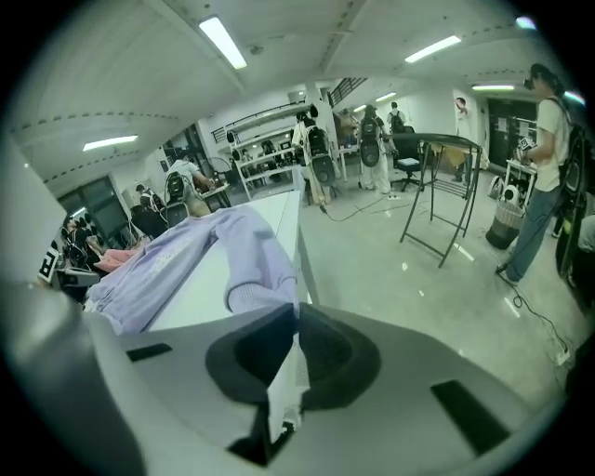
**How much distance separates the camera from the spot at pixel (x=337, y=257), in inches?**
51.7 in

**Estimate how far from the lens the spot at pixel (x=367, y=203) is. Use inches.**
80.7 in

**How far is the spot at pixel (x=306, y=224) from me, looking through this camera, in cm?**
198.2 cm

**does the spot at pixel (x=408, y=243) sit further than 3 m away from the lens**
no

